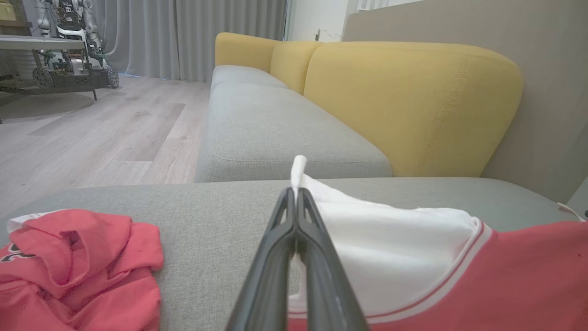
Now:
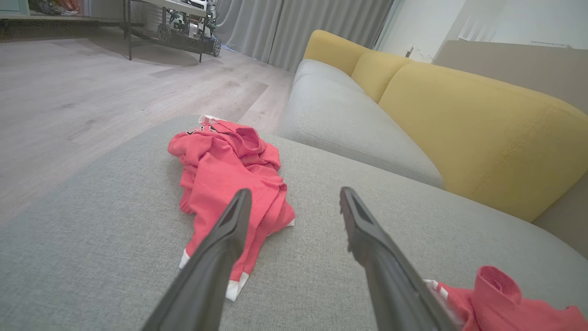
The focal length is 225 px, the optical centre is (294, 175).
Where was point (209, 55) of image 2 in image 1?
[107, 89]
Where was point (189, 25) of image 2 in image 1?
[71, 61]
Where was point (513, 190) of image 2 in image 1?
[458, 150]
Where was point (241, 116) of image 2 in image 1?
[158, 150]
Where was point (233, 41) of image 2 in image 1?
[133, 66]
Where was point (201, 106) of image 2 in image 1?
[103, 154]
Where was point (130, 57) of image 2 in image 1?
[1, 119]
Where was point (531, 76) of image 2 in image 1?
[435, 30]
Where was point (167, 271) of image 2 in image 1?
out of view
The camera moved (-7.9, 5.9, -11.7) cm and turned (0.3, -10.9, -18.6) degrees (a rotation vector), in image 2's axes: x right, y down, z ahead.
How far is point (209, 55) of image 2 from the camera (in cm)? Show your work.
Match in image 1: (107, 89)
Lens distortion: too large to triangulate
Estimated depth ≈ 259.9 cm
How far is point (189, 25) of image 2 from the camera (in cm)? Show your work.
Match in image 1: (71, 61)
Lens distortion: too large to triangulate
Estimated depth ≈ 239.5 cm
